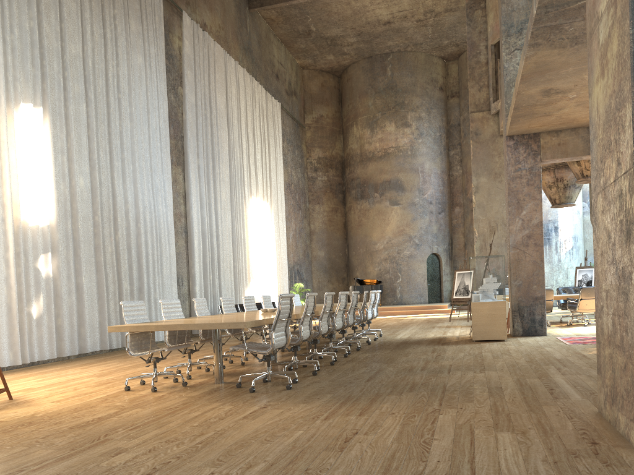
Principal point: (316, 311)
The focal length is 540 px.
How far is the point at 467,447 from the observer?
3.40m

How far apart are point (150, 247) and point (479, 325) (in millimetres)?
7492

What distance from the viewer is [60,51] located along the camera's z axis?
33.0 feet

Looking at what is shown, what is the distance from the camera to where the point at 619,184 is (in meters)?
3.35

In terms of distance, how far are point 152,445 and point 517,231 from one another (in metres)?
8.65

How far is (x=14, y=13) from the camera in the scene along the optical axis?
8943 mm

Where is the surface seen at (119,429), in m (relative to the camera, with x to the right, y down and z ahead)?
(-1.56, 0.94, 4.32)

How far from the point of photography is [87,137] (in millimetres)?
10663

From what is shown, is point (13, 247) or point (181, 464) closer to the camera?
point (181, 464)

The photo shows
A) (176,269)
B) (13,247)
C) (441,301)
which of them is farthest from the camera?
(441,301)

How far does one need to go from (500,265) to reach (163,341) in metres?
42.8

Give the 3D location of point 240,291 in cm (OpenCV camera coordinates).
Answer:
(-242, -61, 1721)

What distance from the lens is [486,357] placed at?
7.62 metres

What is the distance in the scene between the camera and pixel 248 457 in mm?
3404

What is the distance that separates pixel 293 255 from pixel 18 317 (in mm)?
15056

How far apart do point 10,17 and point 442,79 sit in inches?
799

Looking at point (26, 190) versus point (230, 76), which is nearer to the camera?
point (26, 190)

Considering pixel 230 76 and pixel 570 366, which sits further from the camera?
pixel 230 76

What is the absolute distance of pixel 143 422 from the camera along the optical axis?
4544mm

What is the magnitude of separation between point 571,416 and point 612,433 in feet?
1.68

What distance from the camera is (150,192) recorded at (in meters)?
12.6

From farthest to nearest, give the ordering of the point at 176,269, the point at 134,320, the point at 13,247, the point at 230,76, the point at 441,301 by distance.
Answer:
the point at 441,301, the point at 230,76, the point at 176,269, the point at 13,247, the point at 134,320

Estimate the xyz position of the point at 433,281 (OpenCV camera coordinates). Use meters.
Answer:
(5.30, -1.37, 24.86)
